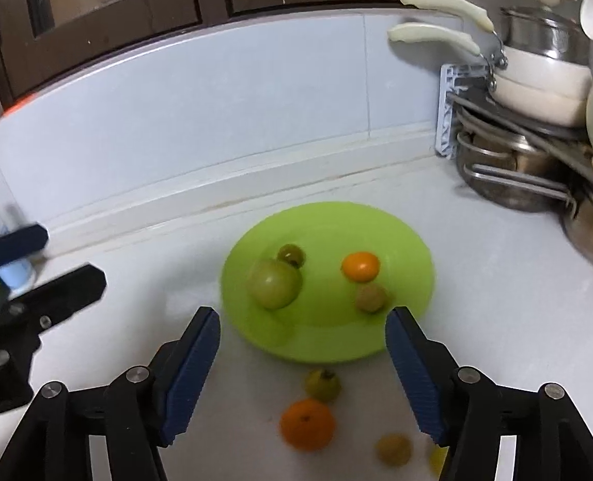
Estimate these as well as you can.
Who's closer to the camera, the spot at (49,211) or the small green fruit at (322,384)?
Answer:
The small green fruit at (322,384)
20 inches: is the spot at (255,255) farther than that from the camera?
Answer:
No
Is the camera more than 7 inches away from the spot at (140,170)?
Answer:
Yes
